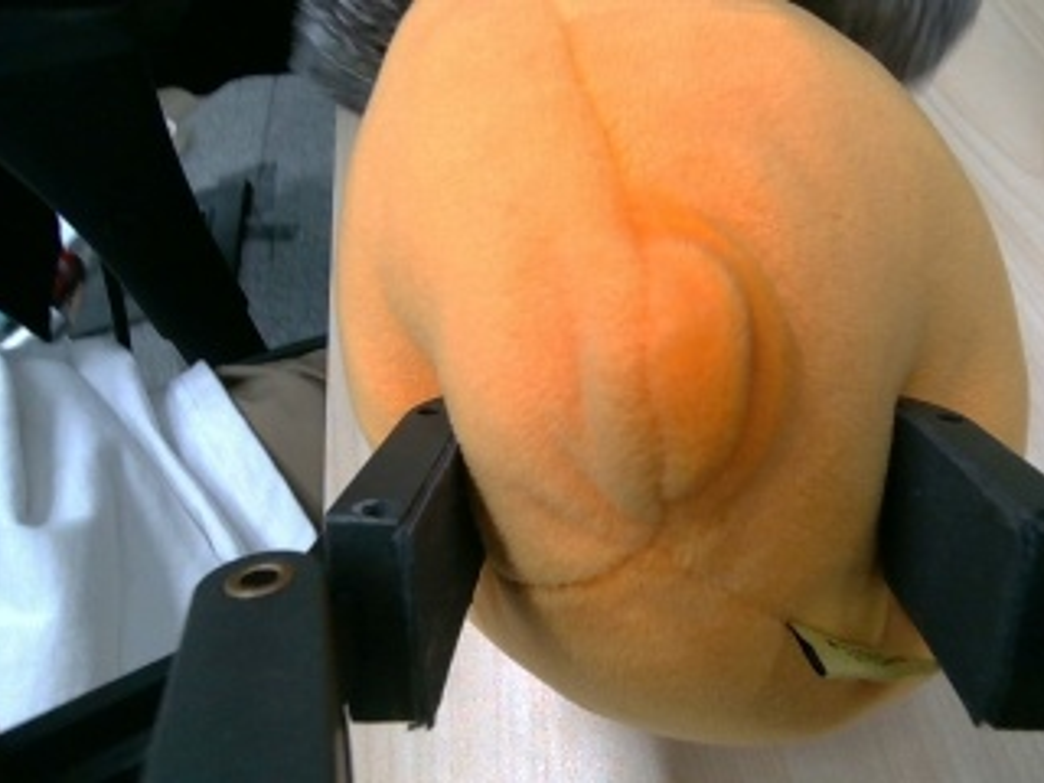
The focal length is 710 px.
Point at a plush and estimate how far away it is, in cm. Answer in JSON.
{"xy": [670, 262], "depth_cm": 7.2}
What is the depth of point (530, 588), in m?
0.086
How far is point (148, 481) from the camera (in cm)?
28.0
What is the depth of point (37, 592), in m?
0.226
